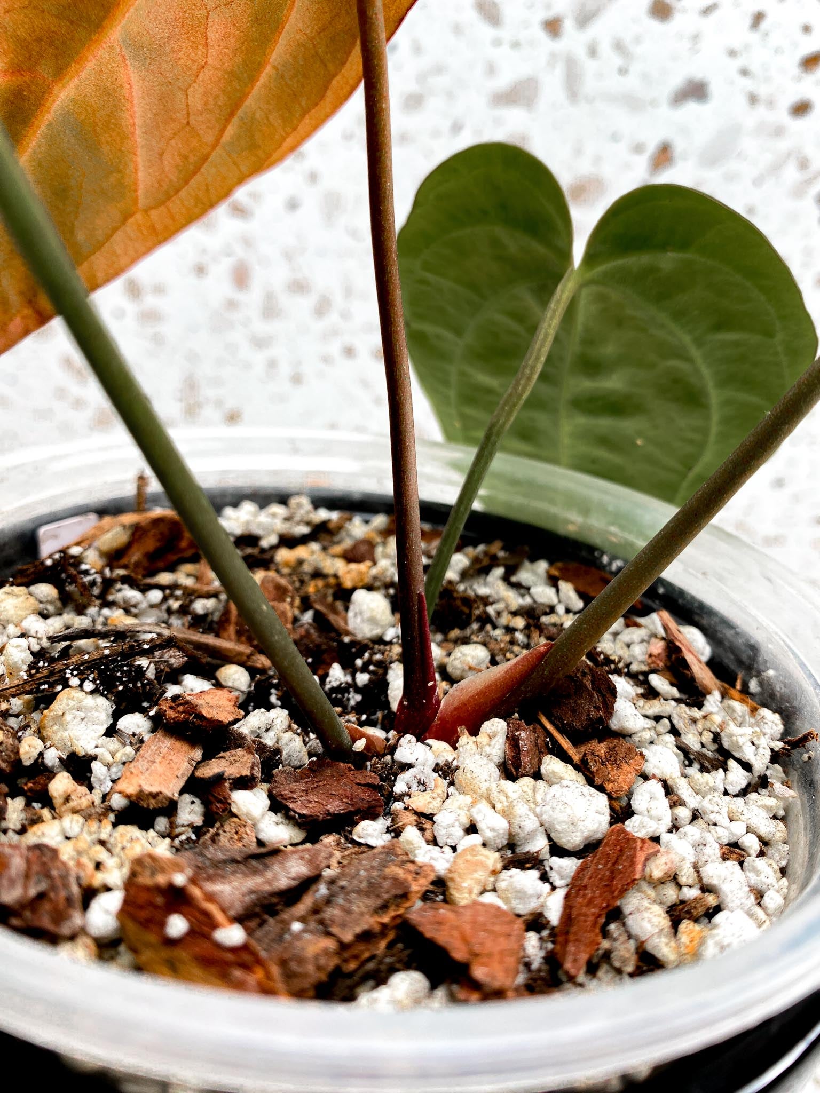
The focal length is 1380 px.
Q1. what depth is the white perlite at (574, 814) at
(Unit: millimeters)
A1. Close to 198 mm.

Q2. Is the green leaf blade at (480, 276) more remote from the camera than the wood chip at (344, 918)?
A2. yes

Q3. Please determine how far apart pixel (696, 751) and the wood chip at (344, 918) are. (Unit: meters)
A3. ~0.076 m

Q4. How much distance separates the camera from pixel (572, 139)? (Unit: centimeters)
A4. The depth is 34.2 cm.

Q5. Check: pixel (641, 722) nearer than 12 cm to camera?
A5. no

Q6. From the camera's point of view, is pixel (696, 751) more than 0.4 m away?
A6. no

